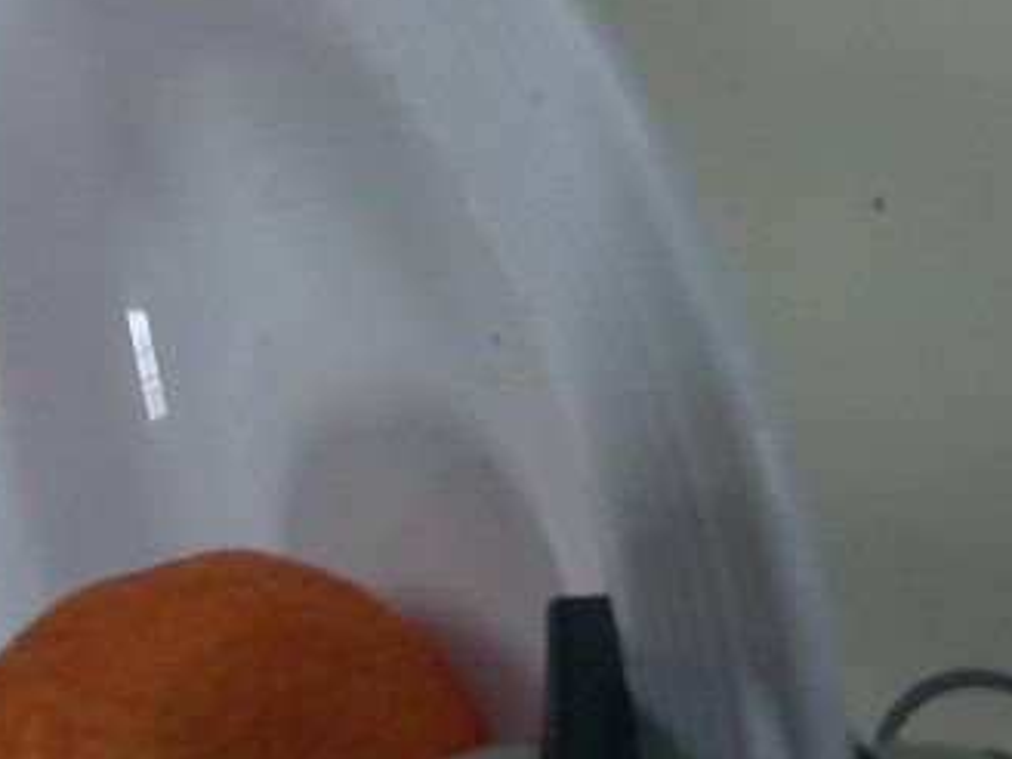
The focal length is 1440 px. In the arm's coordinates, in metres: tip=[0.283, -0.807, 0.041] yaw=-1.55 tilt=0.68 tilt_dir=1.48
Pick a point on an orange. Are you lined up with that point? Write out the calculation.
Orange: pixel (189, 698)
Going straight down, the gripper lands at: (816, 600)
Gap right in the image: about -0.045 m
Gap up in the image: about -0.002 m
Image right, in the arm's axes = (cos(yaw), sin(yaw)) = (cos(-1.55), sin(-1.55)) = (0.021, -1.000)
Image up, in the arm's axes = (-sin(yaw), cos(yaw)) = (1.000, 0.021)
Move = gap right * image right + gap up * image up = -0.045 * (0.021, -1.000) + (-0.002) * (1.000, 0.021) = (-0.003, 0.045) m
Target = tip + move = (0.283, -0.807) + (-0.003, 0.045) = (0.280, -0.762) m
Distance to move = sqrt((-0.003)^2 + 0.045^2) = 0.045 m
Lined up (within 0.02 m)? 0.045 >= 0.02, so no
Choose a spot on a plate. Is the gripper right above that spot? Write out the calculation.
Plate: pixel (291, 242)
Going straight down, the gripper lands at: (816, 600)
Gap right in the image: about -0.067 m
Gap up in the image: about 0.047 m
Image right, in the arm's axes = (cos(yaw), sin(yaw)) = (cos(-1.55), sin(-1.55)) = (0.021, -1.000)
Image up, in the arm's axes = (-sin(yaw), cos(yaw)) = (1.000, 0.021)
Move = gap right * image right + gap up * image up = -0.067 * (0.021, -1.000) + 0.047 * (1.000, 0.021) = (0.046, 0.068) m
Target = tip + move = (0.283, -0.807) + (0.046, 0.068) = (0.329, -0.739) m
Distance to move = sqrt(0.046^2 + 0.068^2) = 0.082 m
Lined up (within 0.02 m)? 0.082 >= 0.02, so no
